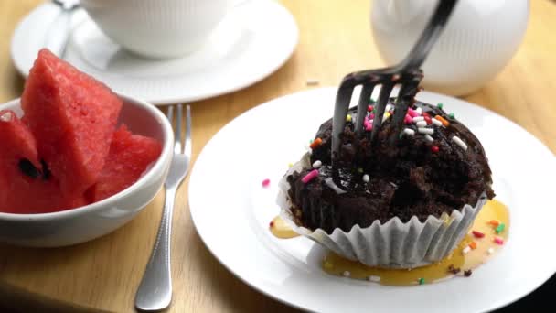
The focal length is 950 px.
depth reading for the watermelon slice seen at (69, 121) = 32.5 centimeters
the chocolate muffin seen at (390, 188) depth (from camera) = 32.0 centimeters
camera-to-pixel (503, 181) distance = 36.1 centimeters
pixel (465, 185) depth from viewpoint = 32.8 centimeters
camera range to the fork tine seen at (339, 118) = 32.6 centimeters
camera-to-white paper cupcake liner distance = 31.9 centimeters
